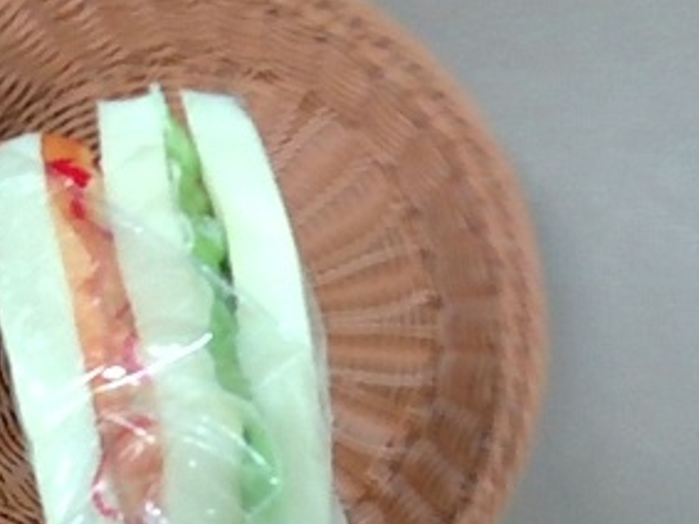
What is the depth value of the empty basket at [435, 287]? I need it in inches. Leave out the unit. 15.4
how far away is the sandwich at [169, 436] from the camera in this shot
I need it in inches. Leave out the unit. 5.2
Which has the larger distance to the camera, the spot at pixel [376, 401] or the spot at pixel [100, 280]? spot at pixel [376, 401]
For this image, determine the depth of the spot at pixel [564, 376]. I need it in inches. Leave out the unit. 16.0
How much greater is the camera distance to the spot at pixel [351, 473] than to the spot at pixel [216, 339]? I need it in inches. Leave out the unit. 10.3
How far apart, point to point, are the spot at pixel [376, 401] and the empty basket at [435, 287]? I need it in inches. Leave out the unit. 2.1
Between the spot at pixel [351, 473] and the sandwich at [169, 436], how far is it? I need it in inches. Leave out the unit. 11.0
